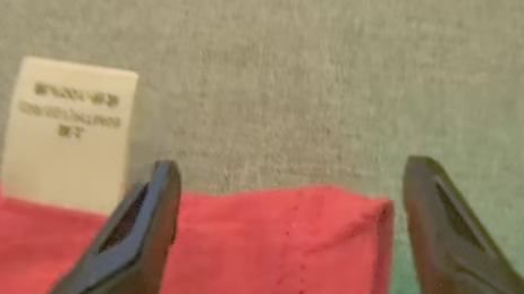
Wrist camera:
is the white label thinner than 20 millimetres across
1. No
2. Yes
1.
